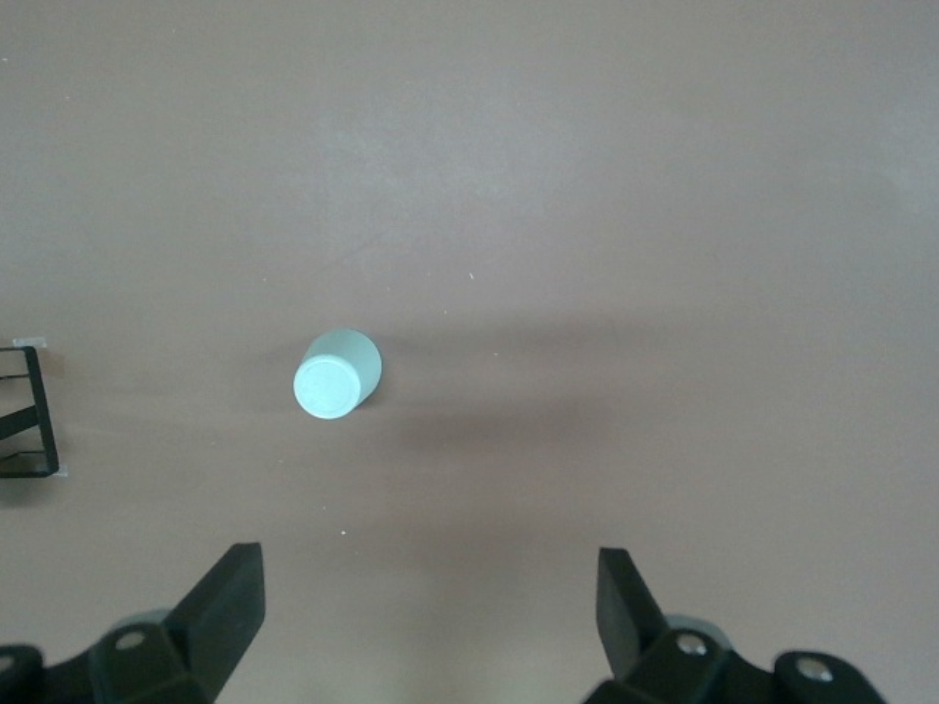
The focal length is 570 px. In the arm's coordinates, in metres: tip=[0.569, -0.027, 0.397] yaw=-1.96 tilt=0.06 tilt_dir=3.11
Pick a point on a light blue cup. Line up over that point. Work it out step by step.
Light blue cup: pixel (341, 367)
Where the gripper would land: (450, 347)
Gap right in the picture ~ -0.090 m
Gap up in the picture ~ -0.002 m
Picture right, in the arm's axes = (cos(yaw), sin(yaw)) = (cos(-1.96), sin(-1.96)) = (-0.379, -0.925)
Picture up, in the arm's axes = (-sin(yaw), cos(yaw)) = (0.925, -0.379)
Move = gap right * picture right + gap up * picture up = -0.090 * (-0.379, -0.925) + (-0.002) * (0.925, -0.379) = (0.032, 0.084) m
New position = tip + move = (0.569, -0.027) + (0.032, 0.084) = (0.601, 0.057) m
Length of the move = sqrt(0.032**2 + 0.084**2) = 0.090 m
Lined up before moving (within 0.02 m)? 0.090 >= 0.02, so no
